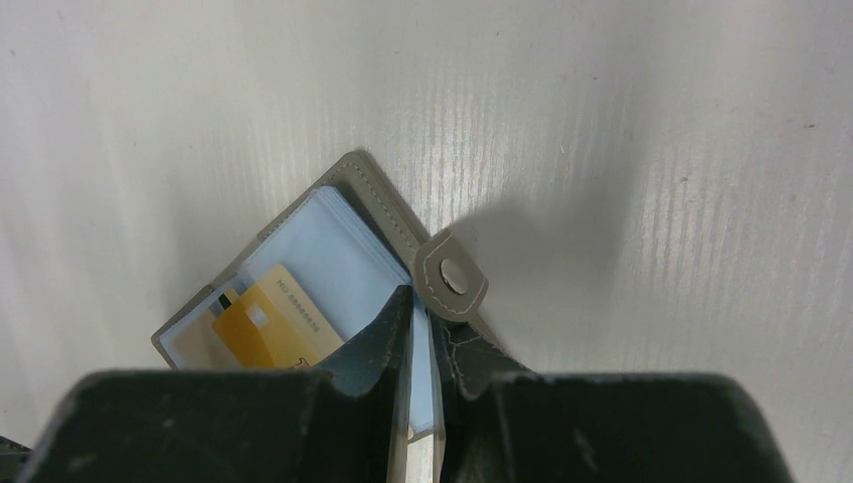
With the gripper as reference, the wallet at pixel (300,292) sits to the left.
